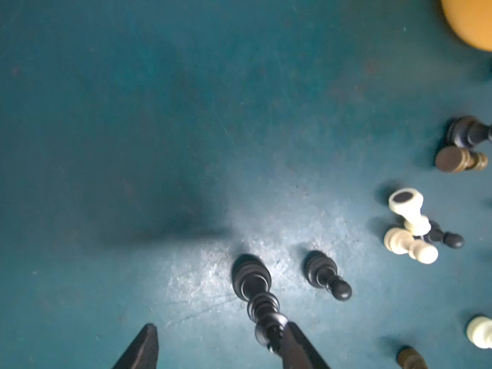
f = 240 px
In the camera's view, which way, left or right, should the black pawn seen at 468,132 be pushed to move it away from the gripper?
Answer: right
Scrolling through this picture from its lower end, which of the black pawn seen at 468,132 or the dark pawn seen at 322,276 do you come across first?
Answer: the dark pawn
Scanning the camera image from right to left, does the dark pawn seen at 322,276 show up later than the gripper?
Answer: no
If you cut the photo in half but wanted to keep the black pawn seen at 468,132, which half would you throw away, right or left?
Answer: left
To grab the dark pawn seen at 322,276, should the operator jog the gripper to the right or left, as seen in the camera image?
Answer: right
